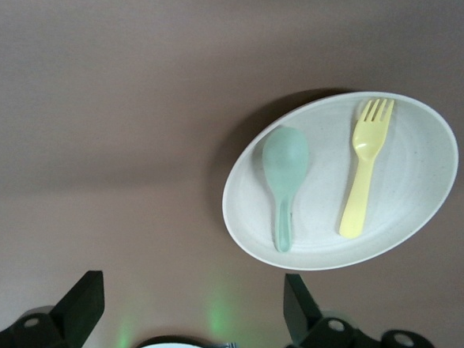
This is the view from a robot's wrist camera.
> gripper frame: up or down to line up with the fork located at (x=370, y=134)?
Up
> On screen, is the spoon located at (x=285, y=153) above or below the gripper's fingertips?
Above
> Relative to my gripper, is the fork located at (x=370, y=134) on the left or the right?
Right
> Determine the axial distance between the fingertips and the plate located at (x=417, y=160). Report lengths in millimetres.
111 millimetres
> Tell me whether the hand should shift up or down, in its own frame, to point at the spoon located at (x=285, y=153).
Up
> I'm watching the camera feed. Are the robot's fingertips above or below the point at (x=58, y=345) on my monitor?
Above
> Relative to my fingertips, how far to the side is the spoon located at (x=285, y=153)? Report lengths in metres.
Right 0.068 metres
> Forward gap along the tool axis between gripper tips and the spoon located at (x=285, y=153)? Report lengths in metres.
0.089 metres
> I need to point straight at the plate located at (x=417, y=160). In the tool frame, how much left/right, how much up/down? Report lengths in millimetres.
Right 191 millimetres, up 65 millimetres
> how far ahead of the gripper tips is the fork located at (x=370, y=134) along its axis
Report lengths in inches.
3.6 inches
